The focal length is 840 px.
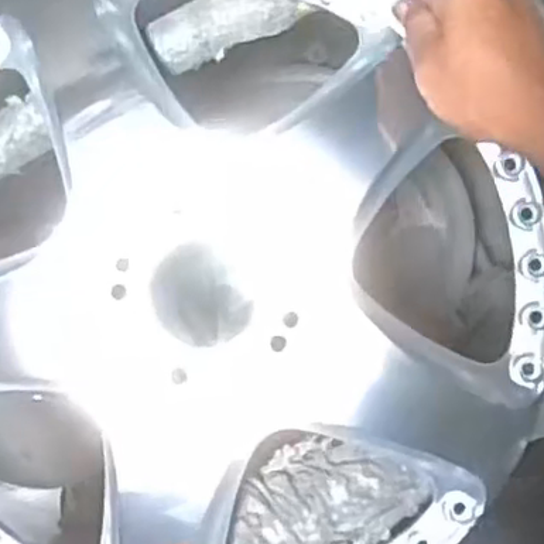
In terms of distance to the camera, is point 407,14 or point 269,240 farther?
point 269,240

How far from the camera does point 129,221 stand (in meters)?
0.542

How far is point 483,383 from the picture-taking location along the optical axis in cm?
50.7

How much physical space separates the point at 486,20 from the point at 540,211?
0.465ft

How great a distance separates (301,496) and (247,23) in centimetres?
31.4

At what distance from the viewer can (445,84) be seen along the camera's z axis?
1.432 ft

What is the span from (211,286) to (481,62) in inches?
8.82

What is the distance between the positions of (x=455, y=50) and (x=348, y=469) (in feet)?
0.921

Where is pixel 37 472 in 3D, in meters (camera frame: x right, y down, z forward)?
(-0.257, 0.220, 0.941)

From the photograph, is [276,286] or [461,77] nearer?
[461,77]

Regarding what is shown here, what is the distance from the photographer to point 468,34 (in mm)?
422

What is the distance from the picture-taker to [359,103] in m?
0.518

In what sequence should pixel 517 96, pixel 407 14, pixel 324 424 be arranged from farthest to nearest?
1. pixel 324 424
2. pixel 407 14
3. pixel 517 96

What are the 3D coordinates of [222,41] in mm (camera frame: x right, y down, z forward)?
(-33, -153, 549)

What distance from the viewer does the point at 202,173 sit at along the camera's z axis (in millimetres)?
529

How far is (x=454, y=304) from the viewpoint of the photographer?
0.986 metres

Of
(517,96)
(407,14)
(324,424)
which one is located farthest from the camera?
(324,424)

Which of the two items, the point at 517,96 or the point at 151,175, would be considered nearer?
the point at 517,96

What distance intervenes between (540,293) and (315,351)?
145 millimetres

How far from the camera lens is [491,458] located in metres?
0.510

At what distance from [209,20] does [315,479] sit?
0.312 m

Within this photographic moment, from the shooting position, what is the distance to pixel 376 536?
0.552 meters

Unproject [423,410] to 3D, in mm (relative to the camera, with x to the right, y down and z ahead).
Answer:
(90, 82, 497)
